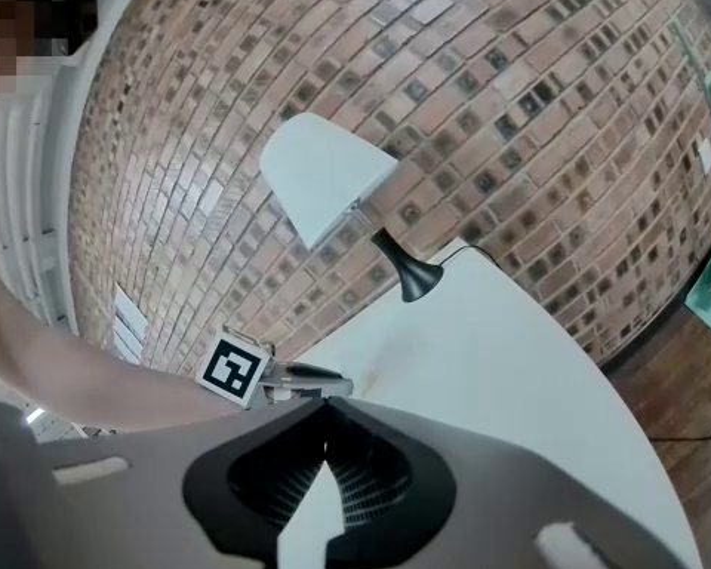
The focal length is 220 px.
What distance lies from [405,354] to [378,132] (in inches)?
17.12

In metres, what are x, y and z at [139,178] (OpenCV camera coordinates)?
(-0.769, -0.399, 0.548)

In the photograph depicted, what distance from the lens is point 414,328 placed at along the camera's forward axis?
0.33 m

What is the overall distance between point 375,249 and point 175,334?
3.166ft

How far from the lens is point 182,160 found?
0.51 metres

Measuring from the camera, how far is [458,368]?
20.6 cm

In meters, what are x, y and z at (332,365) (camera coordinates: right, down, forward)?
(-0.046, 0.168, 0.446)

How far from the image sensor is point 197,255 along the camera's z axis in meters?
0.62

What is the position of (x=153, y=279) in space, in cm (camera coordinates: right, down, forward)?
(-84.1, -2.6, 71.4)

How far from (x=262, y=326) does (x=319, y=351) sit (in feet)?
0.77

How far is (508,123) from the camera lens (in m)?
0.37

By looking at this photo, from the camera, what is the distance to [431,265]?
40.2cm

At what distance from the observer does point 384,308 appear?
0.48 meters

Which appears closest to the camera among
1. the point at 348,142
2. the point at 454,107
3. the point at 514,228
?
the point at 348,142

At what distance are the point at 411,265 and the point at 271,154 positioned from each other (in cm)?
29.7

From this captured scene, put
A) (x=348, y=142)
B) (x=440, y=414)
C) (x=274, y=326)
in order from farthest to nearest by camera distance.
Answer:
(x=274, y=326) → (x=348, y=142) → (x=440, y=414)

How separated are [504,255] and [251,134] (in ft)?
2.20

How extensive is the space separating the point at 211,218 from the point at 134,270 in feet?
1.99

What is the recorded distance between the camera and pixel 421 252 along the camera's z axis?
509mm

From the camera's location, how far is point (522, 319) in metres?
0.19

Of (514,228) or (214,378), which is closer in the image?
(214,378)

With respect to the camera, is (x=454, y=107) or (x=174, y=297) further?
(x=174, y=297)

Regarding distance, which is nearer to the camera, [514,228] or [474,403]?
[474,403]
